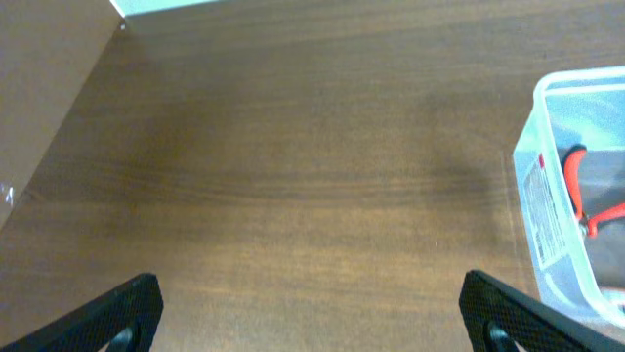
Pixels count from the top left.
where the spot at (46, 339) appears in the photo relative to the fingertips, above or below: Below.
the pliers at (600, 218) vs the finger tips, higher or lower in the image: Higher.
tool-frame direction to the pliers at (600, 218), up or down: Down.
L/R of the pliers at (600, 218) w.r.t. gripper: Right.
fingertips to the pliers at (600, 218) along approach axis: 16 cm.
